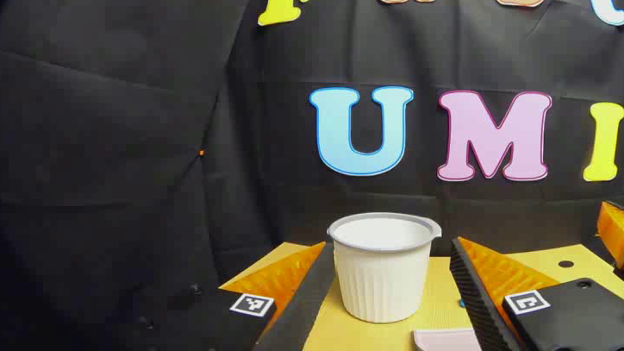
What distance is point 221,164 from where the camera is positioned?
100.3cm

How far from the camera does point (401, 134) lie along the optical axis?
776 mm

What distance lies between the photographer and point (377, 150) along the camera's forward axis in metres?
0.812

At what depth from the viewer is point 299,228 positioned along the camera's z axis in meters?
0.986

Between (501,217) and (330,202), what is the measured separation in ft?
1.782

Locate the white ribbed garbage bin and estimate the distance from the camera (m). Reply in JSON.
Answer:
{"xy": [383, 278], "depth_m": 0.494}

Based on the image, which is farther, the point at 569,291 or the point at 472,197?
the point at 472,197

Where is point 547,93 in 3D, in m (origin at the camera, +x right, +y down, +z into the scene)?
(0.663, -0.244, 0.539)

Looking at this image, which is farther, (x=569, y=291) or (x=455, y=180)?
(x=455, y=180)

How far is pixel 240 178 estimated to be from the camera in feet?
3.360

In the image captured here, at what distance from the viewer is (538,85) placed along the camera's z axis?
1.801 ft

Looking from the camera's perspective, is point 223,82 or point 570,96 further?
point 223,82

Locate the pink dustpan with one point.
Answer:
(450, 349)

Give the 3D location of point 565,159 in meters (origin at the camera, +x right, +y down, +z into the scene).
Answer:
(0.724, -0.017, 0.551)

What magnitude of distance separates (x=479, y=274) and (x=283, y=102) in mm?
898

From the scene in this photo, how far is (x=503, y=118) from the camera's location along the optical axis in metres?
0.624

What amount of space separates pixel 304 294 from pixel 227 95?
3.294 feet

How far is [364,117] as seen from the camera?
31.82 inches

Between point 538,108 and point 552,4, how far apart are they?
0.433m
